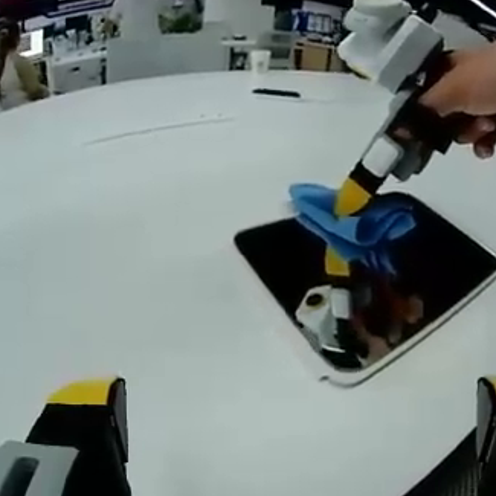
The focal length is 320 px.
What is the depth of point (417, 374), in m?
0.20
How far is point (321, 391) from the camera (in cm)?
18.8
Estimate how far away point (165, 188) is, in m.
0.36
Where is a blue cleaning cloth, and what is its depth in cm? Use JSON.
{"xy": [362, 238], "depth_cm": 28.3}
